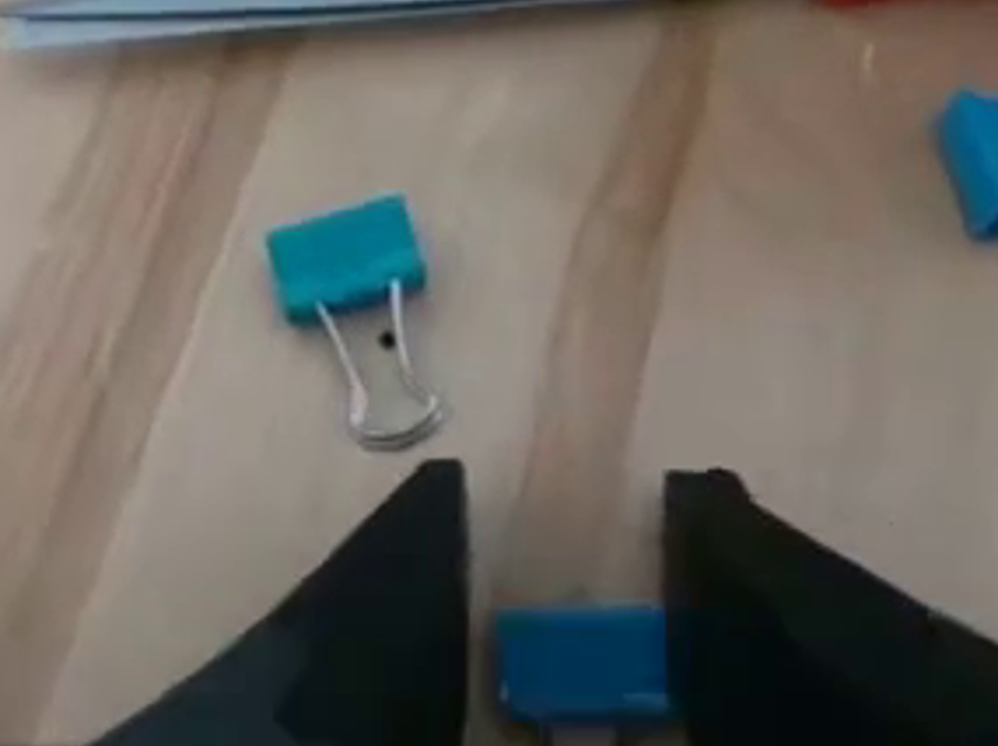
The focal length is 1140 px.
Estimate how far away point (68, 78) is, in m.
0.131
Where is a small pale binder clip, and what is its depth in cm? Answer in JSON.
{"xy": [344, 257], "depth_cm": 11.4}
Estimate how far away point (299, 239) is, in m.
0.116
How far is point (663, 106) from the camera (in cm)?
12.4
